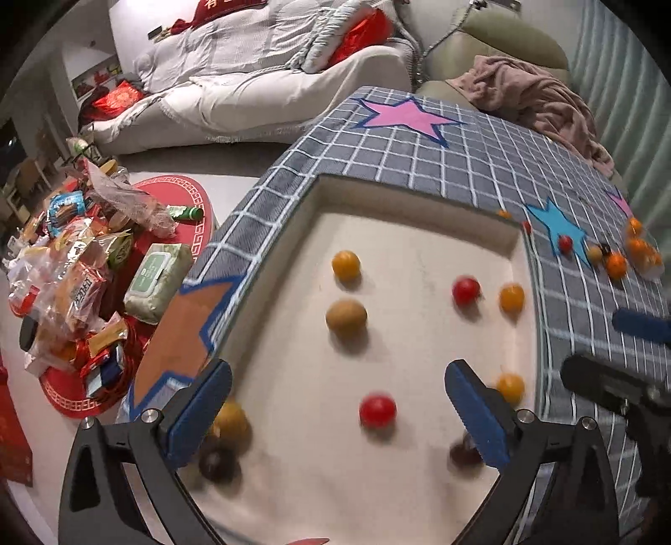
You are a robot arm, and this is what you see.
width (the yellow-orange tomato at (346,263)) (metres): 0.02
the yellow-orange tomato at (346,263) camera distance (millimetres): 194
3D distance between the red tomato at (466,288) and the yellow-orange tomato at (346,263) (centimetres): 9
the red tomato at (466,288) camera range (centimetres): 18
